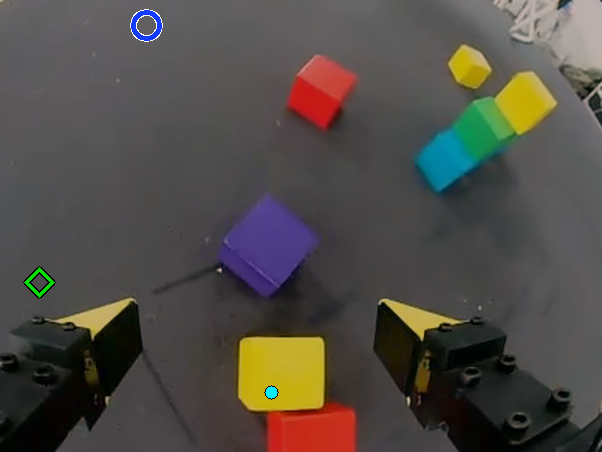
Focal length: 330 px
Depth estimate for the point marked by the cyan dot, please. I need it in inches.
about 4.4 inches
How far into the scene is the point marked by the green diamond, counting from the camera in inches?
about 4.7 inches
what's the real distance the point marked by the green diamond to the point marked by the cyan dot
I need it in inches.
about 4.7 inches
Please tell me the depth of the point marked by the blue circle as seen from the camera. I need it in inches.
about 7.8 inches
